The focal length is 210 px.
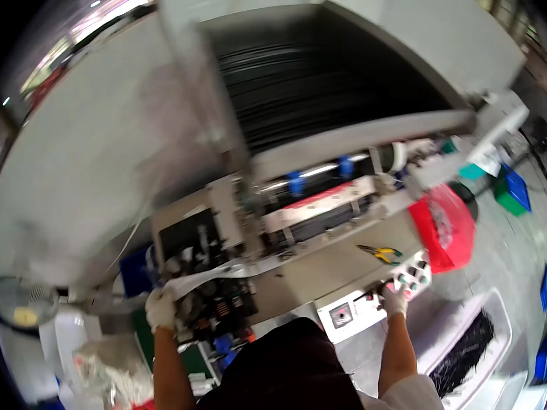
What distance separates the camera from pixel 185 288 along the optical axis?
47.1cm

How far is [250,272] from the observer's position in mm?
557

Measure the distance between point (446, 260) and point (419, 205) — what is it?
218mm

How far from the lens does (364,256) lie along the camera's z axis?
1.918ft

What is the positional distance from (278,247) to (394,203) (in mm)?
398

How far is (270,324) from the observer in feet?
3.422

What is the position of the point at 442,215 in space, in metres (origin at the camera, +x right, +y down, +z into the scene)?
(0.744, 0.035, 0.709)

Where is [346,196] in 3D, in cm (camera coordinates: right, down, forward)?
(15.9, -2.1, 44.4)

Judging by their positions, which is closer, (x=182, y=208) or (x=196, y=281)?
(x=196, y=281)

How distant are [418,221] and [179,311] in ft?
2.684

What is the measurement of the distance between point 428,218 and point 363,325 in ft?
1.403

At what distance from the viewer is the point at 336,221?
1.690 feet

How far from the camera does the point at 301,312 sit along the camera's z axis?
101.8 cm

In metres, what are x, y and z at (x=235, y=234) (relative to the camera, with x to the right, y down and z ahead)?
(-0.095, 0.072, 0.511)

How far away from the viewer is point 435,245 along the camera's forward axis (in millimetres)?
542

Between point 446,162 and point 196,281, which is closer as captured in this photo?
point 196,281

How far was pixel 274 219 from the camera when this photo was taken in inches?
16.39

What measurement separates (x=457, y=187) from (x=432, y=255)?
3.507 ft

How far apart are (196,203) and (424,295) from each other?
127.7 centimetres

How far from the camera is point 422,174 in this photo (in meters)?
0.530
